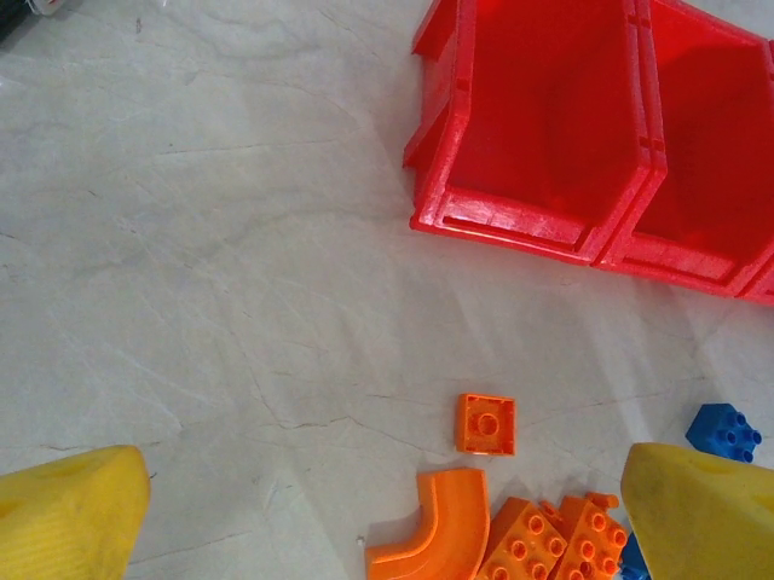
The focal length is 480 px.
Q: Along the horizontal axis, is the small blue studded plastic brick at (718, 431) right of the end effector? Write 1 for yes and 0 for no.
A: 1
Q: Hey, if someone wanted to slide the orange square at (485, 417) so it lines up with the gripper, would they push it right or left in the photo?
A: left
